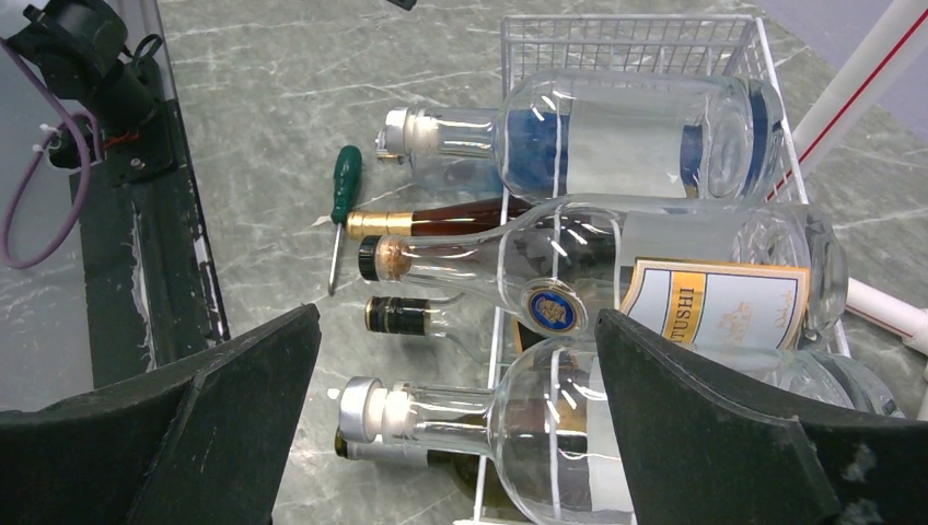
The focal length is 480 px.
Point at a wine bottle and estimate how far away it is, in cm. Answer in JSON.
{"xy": [720, 270], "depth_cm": 22.8}
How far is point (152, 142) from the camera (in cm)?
53.7
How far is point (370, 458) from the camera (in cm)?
33.4
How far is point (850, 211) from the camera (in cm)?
45.1
